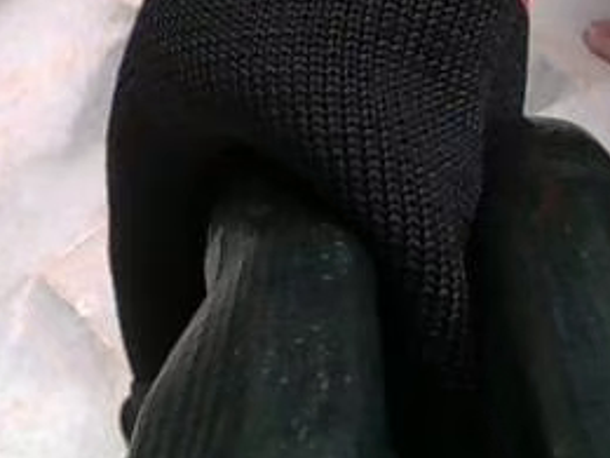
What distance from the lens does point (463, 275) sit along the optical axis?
2.85 inches

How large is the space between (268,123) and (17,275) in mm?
875

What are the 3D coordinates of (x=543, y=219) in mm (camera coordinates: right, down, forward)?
(18, -1, 73)

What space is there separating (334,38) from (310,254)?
0.020 metres

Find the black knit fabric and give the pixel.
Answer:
(364, 83)

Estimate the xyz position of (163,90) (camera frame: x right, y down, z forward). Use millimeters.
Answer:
(-13, -13, 87)

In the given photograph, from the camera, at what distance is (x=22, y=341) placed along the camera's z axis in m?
0.878

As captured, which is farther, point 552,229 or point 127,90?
point 127,90

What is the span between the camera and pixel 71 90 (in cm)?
101.1

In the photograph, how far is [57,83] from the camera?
1.015 metres

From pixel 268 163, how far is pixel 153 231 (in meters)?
0.025

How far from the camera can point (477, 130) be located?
79 millimetres

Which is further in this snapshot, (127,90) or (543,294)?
(127,90)

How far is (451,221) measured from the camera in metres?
0.073

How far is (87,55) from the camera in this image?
3.393 ft

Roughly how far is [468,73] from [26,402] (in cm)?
82.8

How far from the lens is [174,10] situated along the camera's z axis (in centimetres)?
8.8
